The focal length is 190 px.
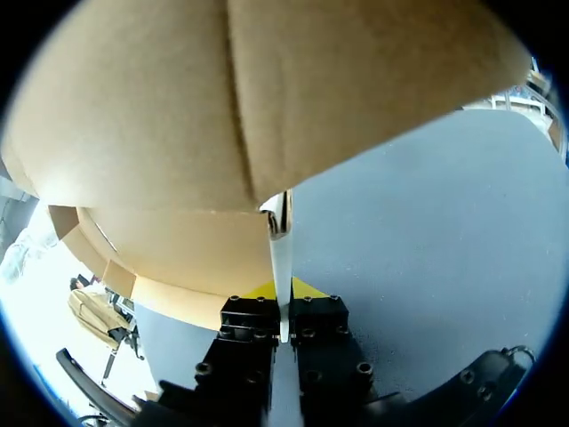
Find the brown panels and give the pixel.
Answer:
(179, 116)

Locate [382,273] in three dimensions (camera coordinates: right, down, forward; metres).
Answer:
(0.089, 0.055, 0.151)

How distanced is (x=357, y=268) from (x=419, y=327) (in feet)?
0.287

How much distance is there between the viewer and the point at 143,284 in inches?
6.11

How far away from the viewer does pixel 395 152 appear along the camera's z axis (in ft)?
0.847

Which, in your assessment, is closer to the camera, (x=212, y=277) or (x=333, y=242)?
(x=212, y=277)

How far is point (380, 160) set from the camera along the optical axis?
267mm

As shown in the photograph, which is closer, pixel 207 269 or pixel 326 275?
pixel 207 269

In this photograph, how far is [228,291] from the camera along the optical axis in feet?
0.491

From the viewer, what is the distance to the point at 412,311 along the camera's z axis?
0.361ft

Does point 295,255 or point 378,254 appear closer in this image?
point 378,254

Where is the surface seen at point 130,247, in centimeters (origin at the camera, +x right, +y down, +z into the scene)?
(-15.3, 3.3, 13.4)

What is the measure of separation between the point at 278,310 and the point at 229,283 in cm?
7.4

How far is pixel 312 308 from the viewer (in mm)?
75

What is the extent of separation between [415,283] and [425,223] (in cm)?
6.6

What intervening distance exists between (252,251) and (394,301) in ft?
0.404

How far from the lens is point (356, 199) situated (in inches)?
9.42

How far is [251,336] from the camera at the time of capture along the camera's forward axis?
62 millimetres
